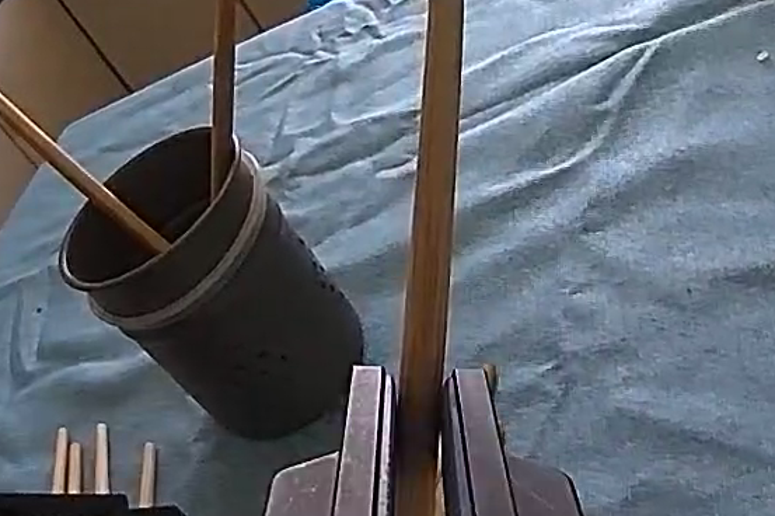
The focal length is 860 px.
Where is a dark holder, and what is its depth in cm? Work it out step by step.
Location: (251, 328)
Opposite edges: (157, 361), (291, 227)
Size in pixels = √((291 − 157)² + (361 − 227)²) = 190 px
Physical size ≈ 7.0 cm
Depth = focal length × physical size / size in pixels = 860 × 7.0 / 190 = 31.7 cm
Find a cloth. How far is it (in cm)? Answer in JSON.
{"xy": [726, 202], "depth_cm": 30.7}
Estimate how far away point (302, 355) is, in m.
0.316
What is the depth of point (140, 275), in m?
0.275
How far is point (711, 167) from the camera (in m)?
0.325
